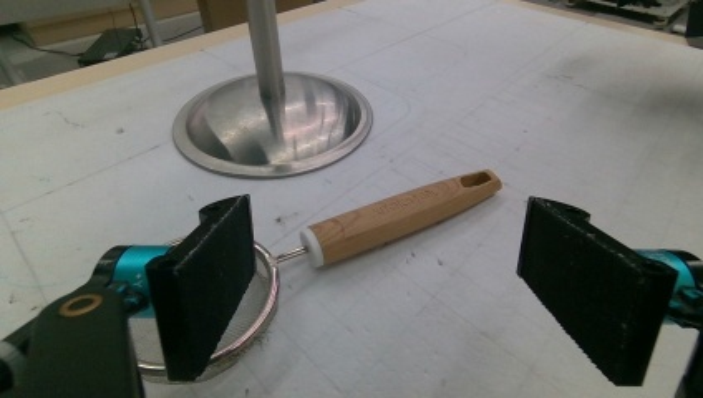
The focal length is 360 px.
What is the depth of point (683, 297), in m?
0.071
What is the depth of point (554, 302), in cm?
8.7
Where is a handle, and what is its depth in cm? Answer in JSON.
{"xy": [393, 218], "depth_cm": 18.2}
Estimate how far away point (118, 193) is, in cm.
21.2
